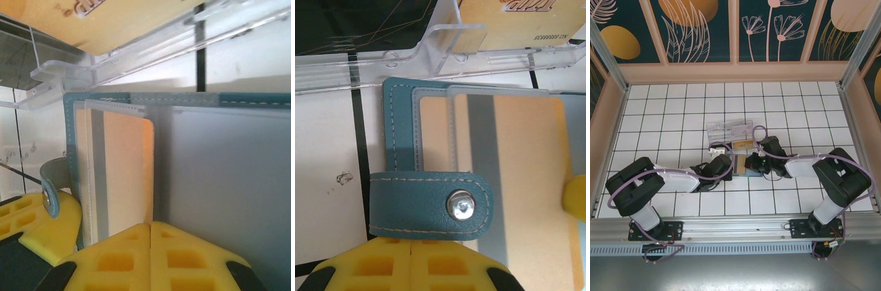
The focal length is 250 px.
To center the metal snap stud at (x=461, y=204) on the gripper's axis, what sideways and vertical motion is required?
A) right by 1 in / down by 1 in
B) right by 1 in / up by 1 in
B) right by 1 in / up by 1 in
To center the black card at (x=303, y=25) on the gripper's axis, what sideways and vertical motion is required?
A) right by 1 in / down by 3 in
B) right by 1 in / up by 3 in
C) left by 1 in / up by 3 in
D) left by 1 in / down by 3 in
C) left by 1 in / up by 3 in
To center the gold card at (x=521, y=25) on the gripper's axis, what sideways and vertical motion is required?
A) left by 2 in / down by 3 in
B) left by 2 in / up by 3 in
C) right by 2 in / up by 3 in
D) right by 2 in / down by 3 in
C) right by 2 in / up by 3 in
